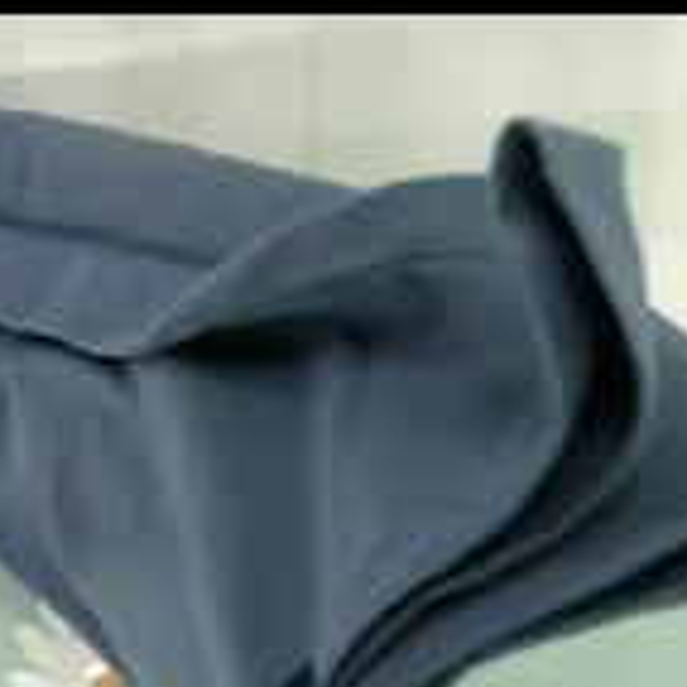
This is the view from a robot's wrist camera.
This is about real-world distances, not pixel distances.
**Question:** Please estimate how far point (357, 50) lies from point (60, 127). Tell me briefly.
**Answer:** Roughly 12.6 centimeters.

**Question:** Point (386, 180) — depth? Tell me briefly.
**Answer:** Roughly 38.5 centimeters from the viewpoint.

**Question:** Let me know whether point (646, 285) is farther from the camera than 80 centimeters.
**Answer:** Nope

**Question:** how far away is point (60, 127) from the camera in this shot
Tell me briefly.
**Answer:** About 43.9 centimeters from the camera.

**Question:** What's the depth of point (641, 117) in this frame? Tell me briefly.
**Answer:** Roughly 35.0 centimeters from the viewpoint.

